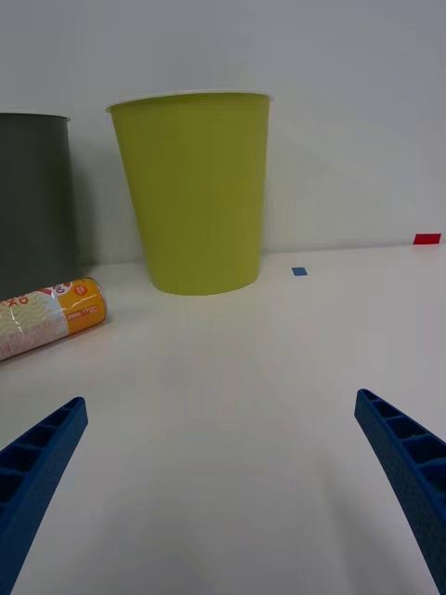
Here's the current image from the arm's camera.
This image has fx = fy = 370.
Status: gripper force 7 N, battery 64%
Distance of the spot at pixel (x=328, y=76) from the lens? A rough figure will do. Answer in a sentence.

The camera's distance to the spot at pixel (x=328, y=76) comes out to 21 inches.

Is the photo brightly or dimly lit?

Fairly dim, soft light

whether the light green bin near (x=192, y=191) is farther from the viewer than the spot at pixel (x=273, y=386)
Write 1 for yes and 0 for no.

1

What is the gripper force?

7 N

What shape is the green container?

It is a round tub that tapers towards the bottom.

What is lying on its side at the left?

It is a drink can with an orange and pale pink design.

